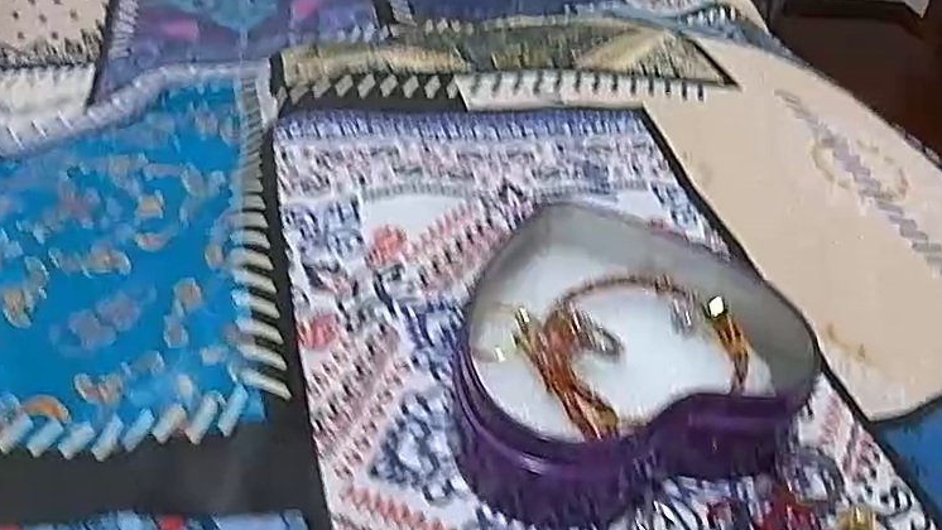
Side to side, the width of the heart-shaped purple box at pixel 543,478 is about 9 centimeters.
